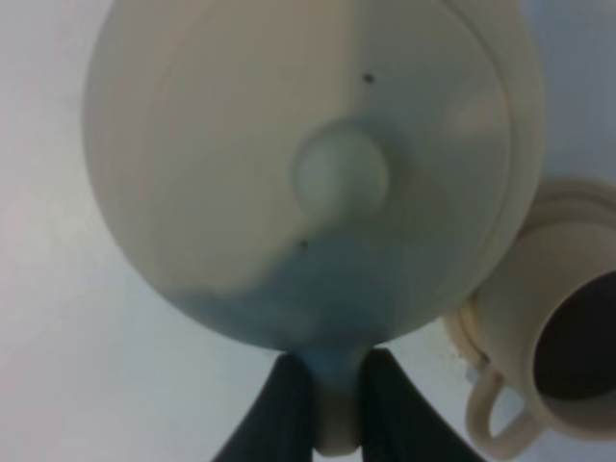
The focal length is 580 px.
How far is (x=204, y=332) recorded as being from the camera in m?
0.201

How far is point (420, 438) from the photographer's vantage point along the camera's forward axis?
0.083 metres

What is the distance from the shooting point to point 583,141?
0.191 metres

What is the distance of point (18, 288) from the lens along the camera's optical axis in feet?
0.629

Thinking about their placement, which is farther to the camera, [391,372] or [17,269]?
[17,269]

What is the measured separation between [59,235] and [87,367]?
0.047 meters

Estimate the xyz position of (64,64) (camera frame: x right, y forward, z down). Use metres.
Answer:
(-0.073, 0.177, -0.052)

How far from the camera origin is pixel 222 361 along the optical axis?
0.669ft

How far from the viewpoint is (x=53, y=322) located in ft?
0.641

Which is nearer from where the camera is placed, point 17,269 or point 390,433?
point 390,433

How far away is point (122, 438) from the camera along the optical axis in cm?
20.7

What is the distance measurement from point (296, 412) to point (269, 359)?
0.115 metres

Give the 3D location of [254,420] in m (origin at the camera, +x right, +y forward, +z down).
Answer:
(-0.008, 0.090, 0.029)

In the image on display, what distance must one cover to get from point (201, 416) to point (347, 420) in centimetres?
11.4

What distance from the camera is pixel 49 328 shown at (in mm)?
196

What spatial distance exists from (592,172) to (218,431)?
6.16 inches

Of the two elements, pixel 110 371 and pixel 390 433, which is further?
pixel 110 371

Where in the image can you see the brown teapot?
[308,172]
